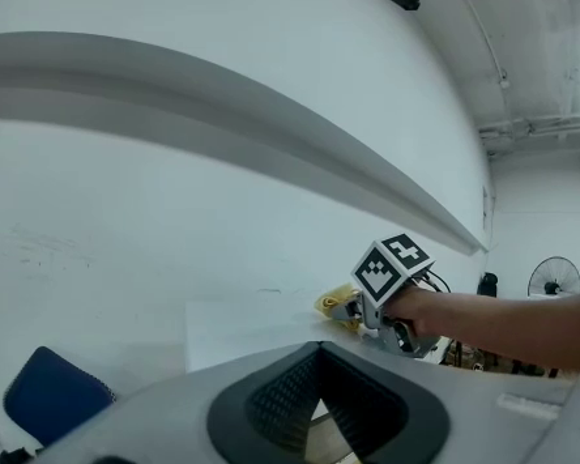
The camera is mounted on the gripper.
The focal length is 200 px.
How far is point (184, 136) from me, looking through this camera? The camera is 48.9 centimetres from point (184, 136).
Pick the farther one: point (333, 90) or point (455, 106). Probably point (455, 106).
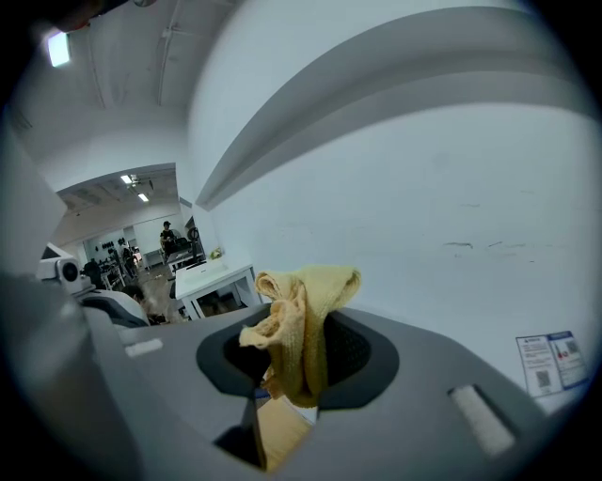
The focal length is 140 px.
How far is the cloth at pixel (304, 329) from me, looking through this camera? The camera is 8.3 centimetres from the cloth at pixel (304, 329).
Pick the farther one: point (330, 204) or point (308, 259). Probably point (308, 259).
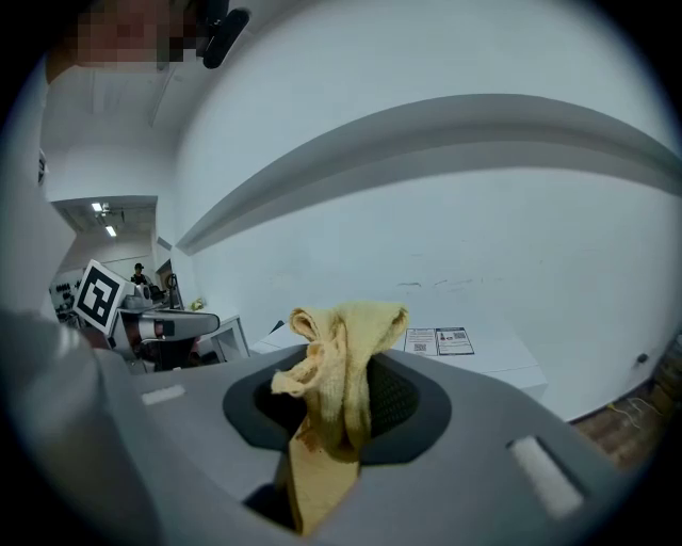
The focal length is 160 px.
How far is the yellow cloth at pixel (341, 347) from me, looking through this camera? The camera is 8.5 centimetres from the yellow cloth at pixel (341, 347).
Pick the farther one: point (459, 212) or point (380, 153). Probably point (380, 153).
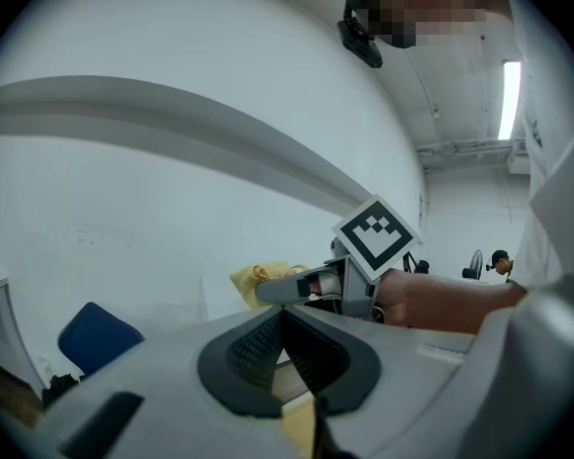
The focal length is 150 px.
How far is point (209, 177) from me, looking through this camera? The camera is 49.6 centimetres from point (209, 177).
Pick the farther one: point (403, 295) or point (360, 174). Probably point (360, 174).
